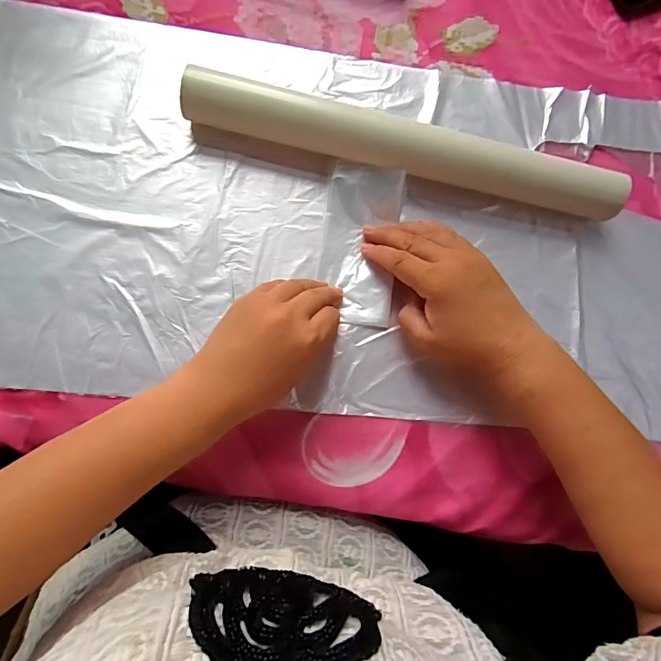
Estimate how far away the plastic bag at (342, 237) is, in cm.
34.9
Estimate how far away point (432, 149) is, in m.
0.33
